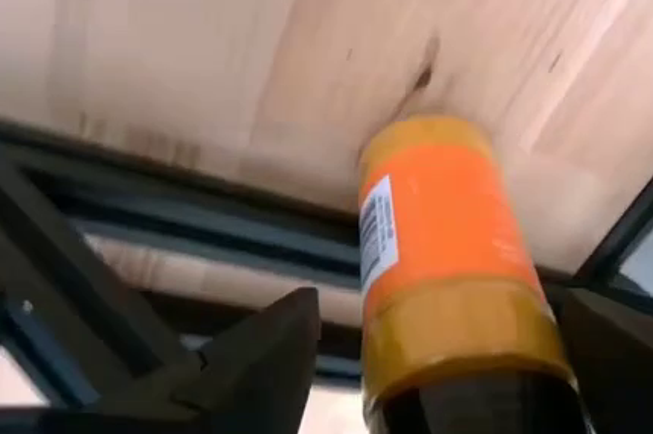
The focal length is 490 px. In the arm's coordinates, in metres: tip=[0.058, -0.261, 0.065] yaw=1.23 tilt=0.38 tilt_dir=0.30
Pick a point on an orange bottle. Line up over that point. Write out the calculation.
Orange bottle: pixel (450, 261)
Where the gripper would land: (444, 315)
Error right in the picture ≈ 0.002 m
Error up in the picture ≈ 0.011 m
Picture right, in the arm's axes = (cos(yaw), sin(yaw)) = (cos(1.23), sin(1.23)) = (0.334, 0.942)
Picture up, in the arm's axes = (-sin(yaw), cos(yaw)) = (-0.942, 0.334)
Move = error right × picture right + error up × picture up = 0.002 × (0.334, 0.942) + 0.011 × (-0.942, 0.334) = (-0.010, 0.006) m
Goal = tip + move = (0.058, -0.261) + (-0.010, 0.006) = (0.048, -0.255) m
Length of the move = √((-0.010)² + 0.006²) = 0.012 m
Already lined up (within 0.02 m)? 0.012 < 0.02, so yes
